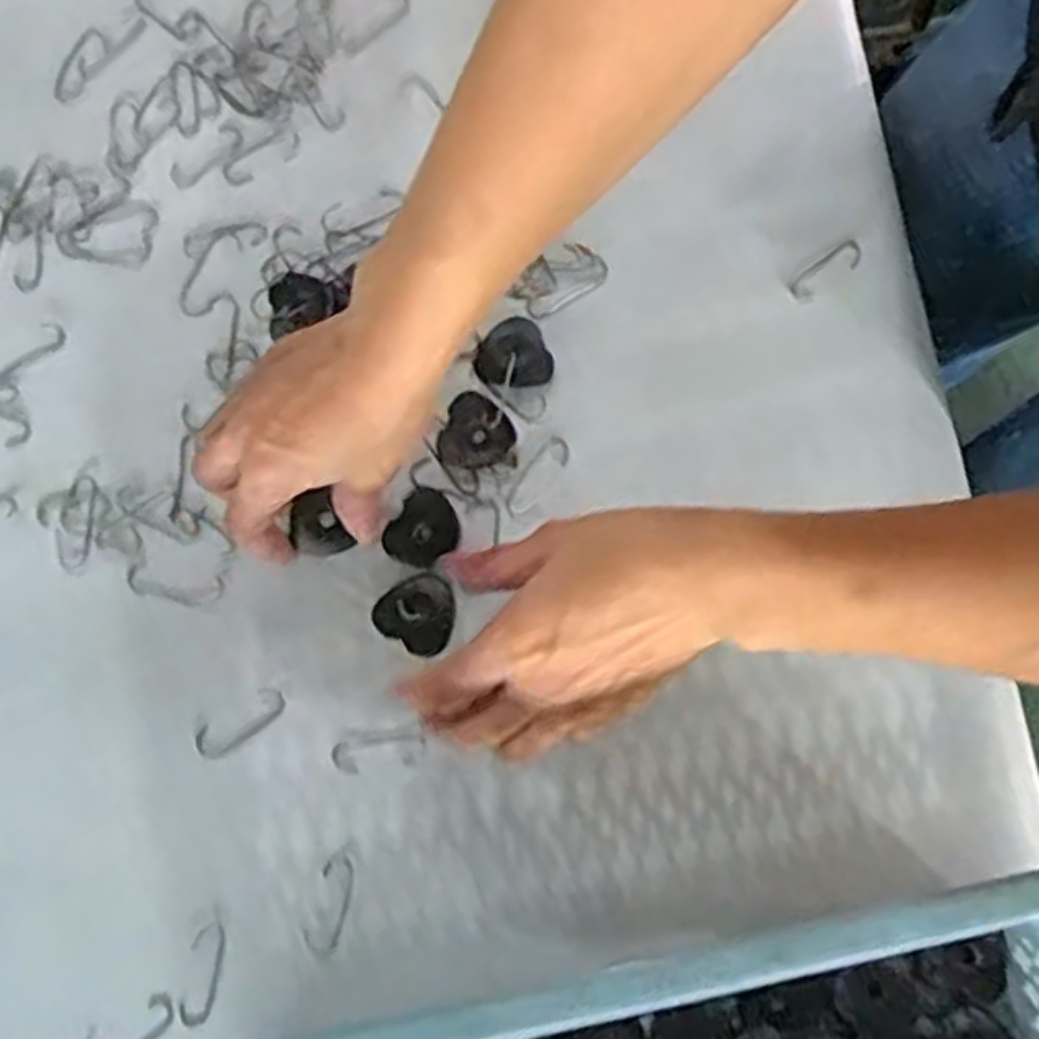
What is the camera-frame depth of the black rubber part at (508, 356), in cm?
48.5
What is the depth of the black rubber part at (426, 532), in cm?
47.1
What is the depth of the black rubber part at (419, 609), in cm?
46.3
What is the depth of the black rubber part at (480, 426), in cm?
47.5
